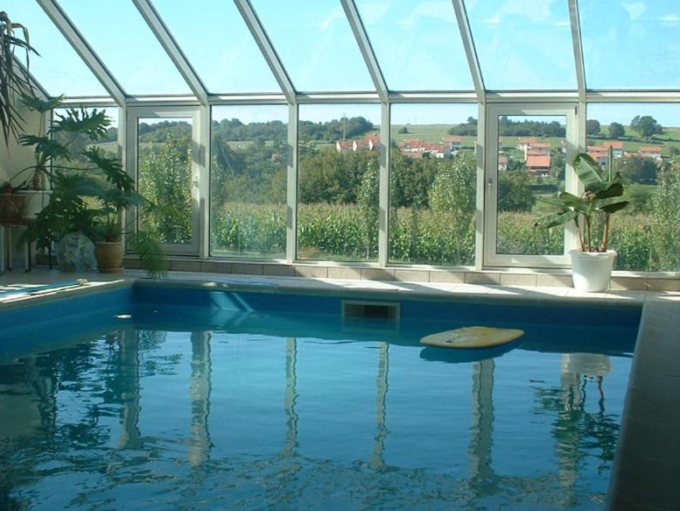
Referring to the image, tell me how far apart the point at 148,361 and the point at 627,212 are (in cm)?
631

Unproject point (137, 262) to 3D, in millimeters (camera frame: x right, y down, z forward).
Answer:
(-2695, 94, 12820)

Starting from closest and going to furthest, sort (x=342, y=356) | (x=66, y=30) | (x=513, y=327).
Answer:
(x=342, y=356)
(x=513, y=327)
(x=66, y=30)

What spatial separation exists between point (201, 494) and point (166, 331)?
16.8ft

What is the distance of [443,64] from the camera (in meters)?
11.5

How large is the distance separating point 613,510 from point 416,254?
9123 millimetres

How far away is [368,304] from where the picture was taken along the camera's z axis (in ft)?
34.2

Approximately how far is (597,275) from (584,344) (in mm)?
1952

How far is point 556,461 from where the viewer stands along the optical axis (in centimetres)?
501

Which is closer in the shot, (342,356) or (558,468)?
(558,468)

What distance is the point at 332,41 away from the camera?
1139cm

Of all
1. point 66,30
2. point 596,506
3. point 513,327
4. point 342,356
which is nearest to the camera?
point 596,506

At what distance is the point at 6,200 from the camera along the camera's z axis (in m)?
11.7

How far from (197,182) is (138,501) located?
352 inches

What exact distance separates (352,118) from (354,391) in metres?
6.25

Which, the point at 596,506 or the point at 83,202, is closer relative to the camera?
the point at 596,506

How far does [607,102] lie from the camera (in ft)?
37.6

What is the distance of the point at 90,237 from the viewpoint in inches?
481

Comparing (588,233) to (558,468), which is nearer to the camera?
(558,468)

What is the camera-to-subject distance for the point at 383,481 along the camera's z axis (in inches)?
181

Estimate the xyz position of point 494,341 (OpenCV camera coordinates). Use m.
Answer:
(1.36, 0.76, 8.59)

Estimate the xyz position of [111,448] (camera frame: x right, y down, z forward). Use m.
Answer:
(-1.21, 1.02, 5.10)

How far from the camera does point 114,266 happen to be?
12.2 metres
